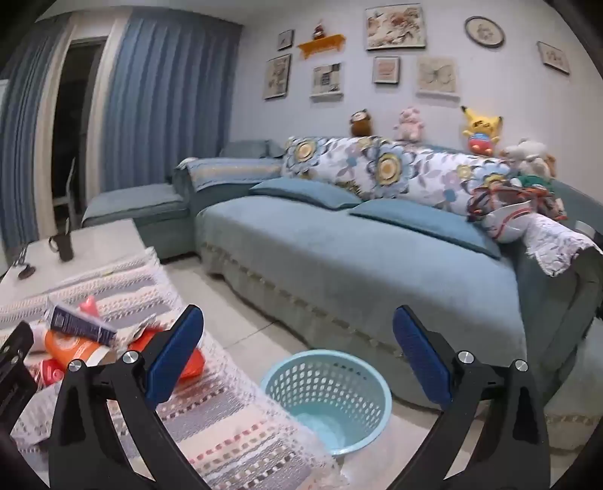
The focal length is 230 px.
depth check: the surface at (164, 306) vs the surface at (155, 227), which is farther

the surface at (155, 227)

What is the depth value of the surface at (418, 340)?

approx. 8.3 cm

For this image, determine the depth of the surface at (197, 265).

approx. 138.8 cm

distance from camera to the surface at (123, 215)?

approx. 101.5 cm

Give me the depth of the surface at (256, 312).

approx. 102.6 cm

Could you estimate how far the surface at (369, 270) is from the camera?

approx. 61.2 cm

